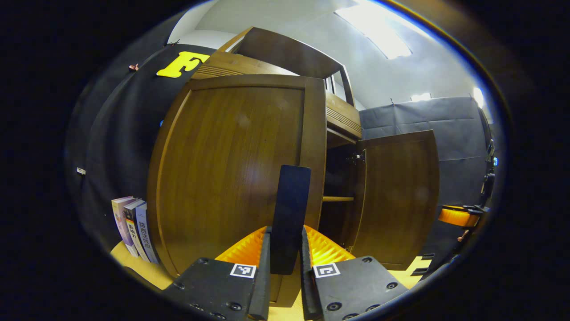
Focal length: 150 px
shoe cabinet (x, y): (338, 120)
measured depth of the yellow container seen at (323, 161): Not found
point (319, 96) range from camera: 0.194 m
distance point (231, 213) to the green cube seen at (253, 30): No green cube in view
